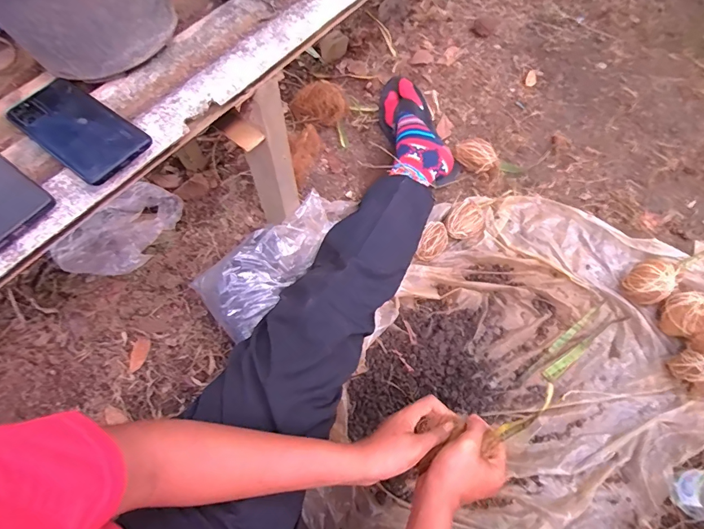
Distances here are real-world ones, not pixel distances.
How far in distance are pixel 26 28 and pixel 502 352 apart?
2.602ft

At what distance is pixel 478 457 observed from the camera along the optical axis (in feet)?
1.62

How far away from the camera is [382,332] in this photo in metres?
0.77

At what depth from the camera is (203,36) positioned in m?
0.50

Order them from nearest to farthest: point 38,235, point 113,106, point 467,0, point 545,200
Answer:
point 38,235, point 113,106, point 545,200, point 467,0

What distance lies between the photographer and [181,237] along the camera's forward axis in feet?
3.00

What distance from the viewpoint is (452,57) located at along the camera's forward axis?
1.11 m

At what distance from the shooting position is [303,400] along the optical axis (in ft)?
1.83

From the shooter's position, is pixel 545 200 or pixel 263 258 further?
pixel 545 200

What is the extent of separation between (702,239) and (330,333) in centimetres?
79.3

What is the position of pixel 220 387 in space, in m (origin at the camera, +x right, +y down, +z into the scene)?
(-0.181, 0.169, 0.566)

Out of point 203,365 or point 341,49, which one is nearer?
point 203,365

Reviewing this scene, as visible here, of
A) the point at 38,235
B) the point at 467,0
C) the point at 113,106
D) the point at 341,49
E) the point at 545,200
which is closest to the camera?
the point at 38,235

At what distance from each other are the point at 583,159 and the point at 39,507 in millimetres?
1077

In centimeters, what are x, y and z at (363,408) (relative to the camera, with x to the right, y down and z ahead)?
(1.9, 25.0, 71.1)

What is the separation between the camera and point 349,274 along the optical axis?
631 millimetres

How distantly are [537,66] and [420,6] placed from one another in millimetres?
371

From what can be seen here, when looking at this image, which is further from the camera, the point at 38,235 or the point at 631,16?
the point at 631,16

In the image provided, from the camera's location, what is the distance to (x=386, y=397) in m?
0.71

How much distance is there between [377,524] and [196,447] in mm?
345

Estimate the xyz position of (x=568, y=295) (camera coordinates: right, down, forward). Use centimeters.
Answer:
(41.7, 6.0, 78.4)

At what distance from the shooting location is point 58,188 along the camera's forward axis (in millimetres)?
397

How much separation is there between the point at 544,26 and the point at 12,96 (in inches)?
50.03
